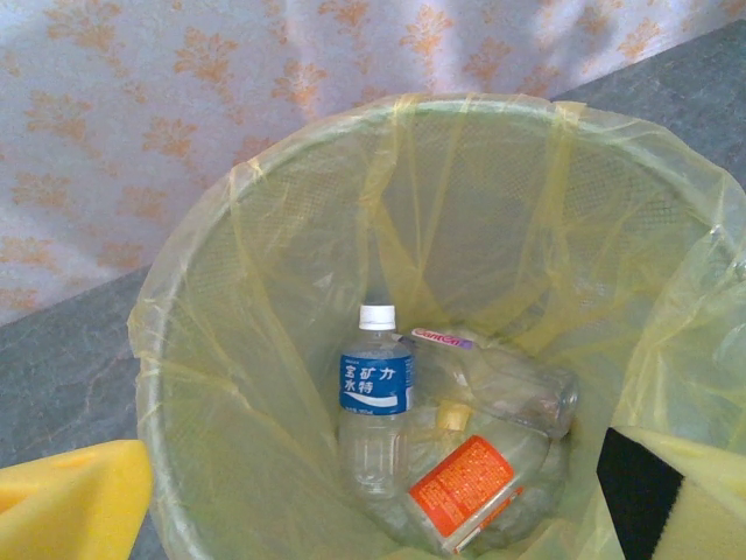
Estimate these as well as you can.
Operator: Find the displacement vector from the gripper fingertips to the red-printed label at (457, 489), in cm, with components along the camera axes, x forward, y right, z up.
Robot: (26.0, 6.9, -12.6)
Operator: What are the camera-frame x, y, z coordinates of the blue-labelled bottle, in cm? The axes are x forward, y right, z up.
Robot: (37.1, 0.8, -6.7)
